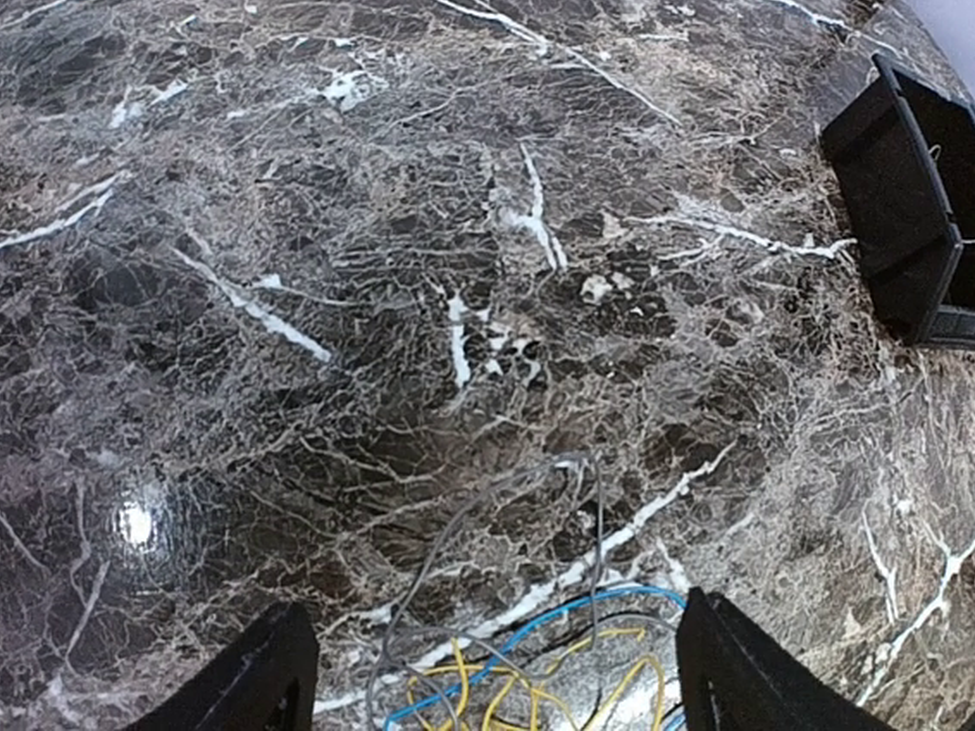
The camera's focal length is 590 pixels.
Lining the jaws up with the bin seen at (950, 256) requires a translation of 246 mm right and 18 mm up.
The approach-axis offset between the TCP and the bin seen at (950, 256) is 180 mm.
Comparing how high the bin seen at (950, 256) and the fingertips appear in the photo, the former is higher.
